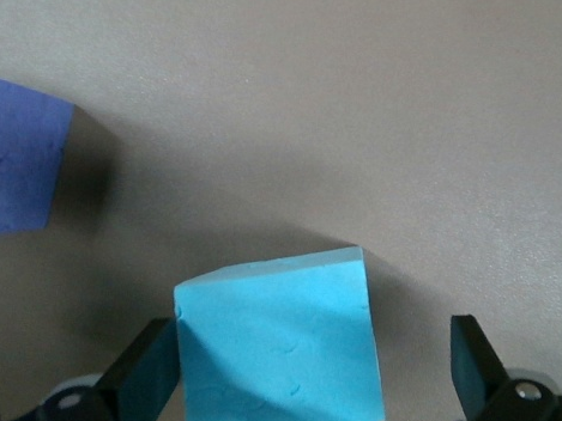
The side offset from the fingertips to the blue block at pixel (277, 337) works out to 0.4 inches to the left.
